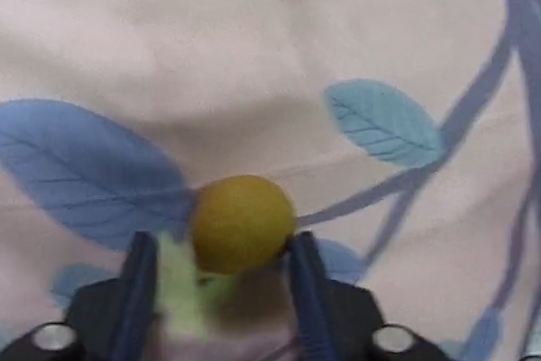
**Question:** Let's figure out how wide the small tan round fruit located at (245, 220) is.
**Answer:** Roughly 2.7 centimetres.

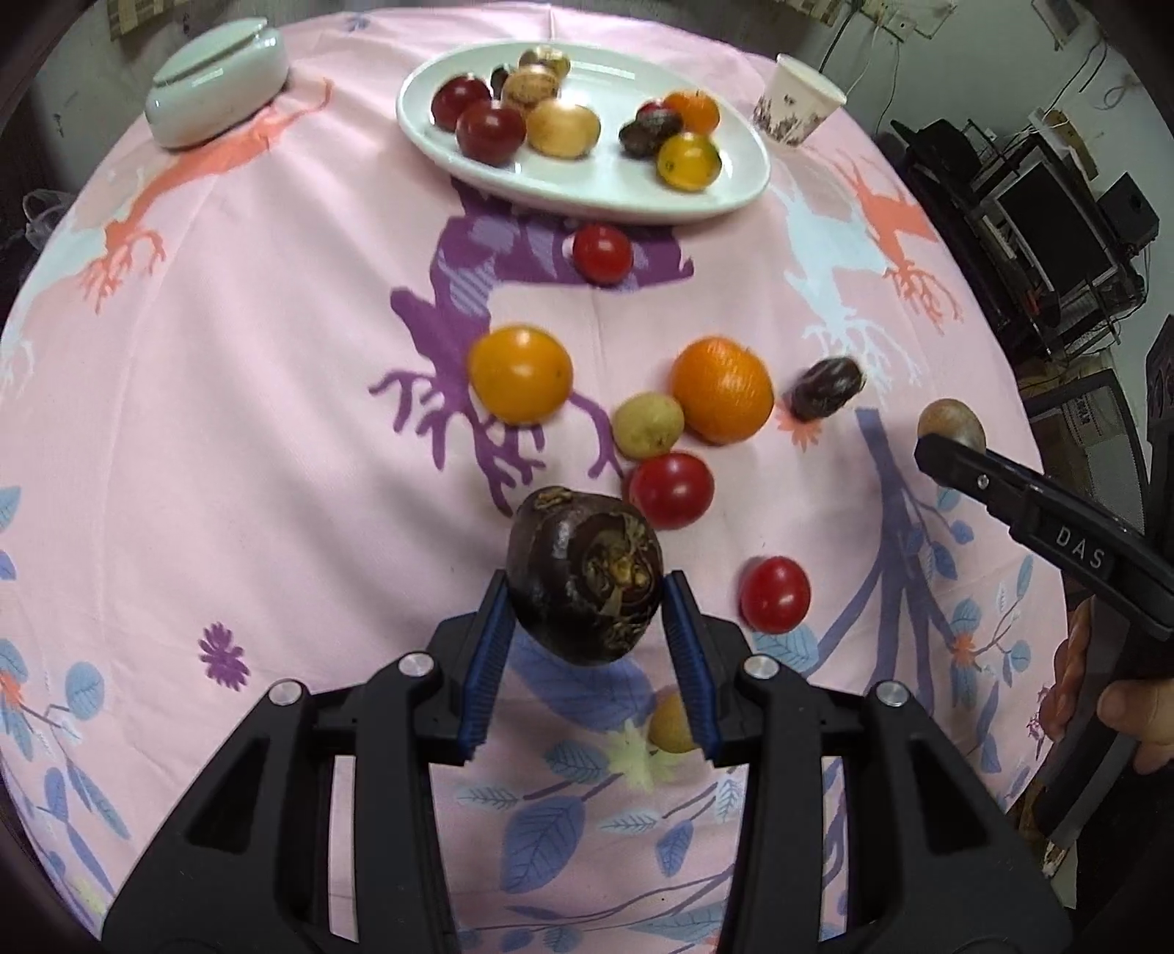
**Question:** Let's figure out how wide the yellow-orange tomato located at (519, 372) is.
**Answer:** Roughly 3.7 centimetres.

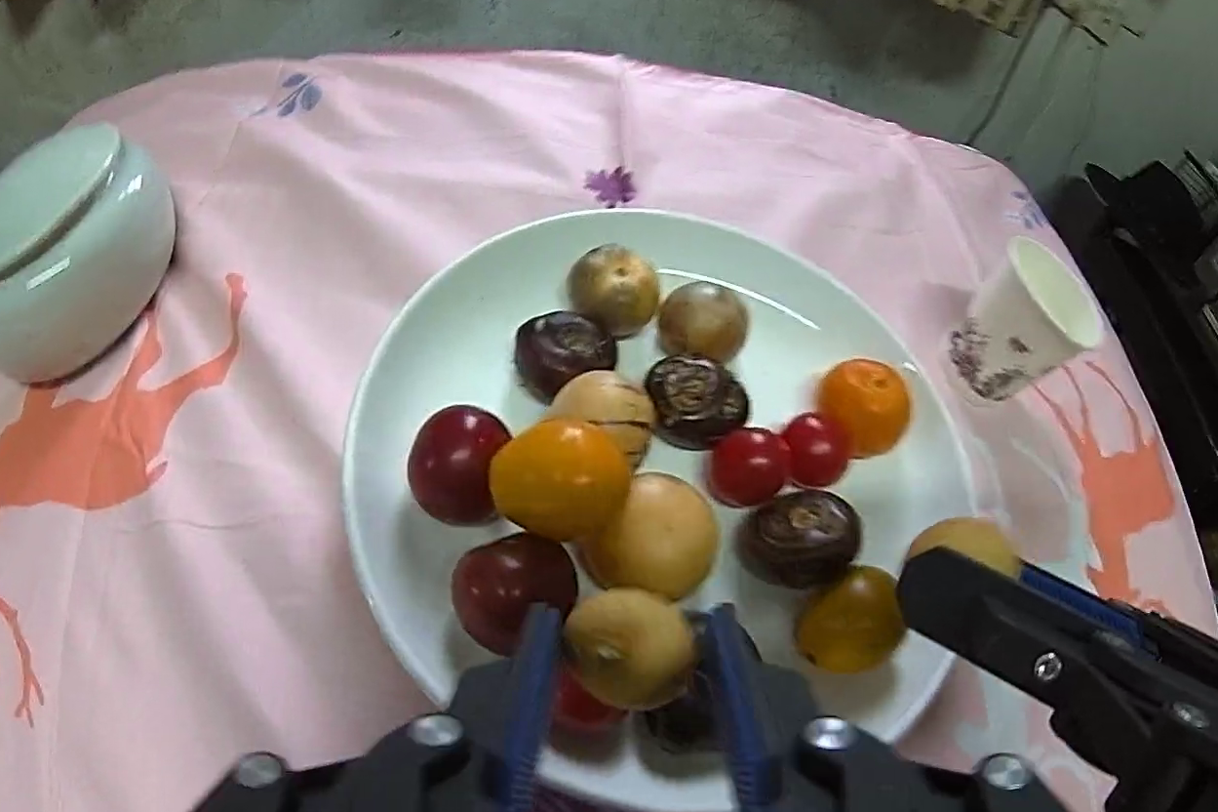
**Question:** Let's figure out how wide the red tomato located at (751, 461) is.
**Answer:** Roughly 3.2 centimetres.

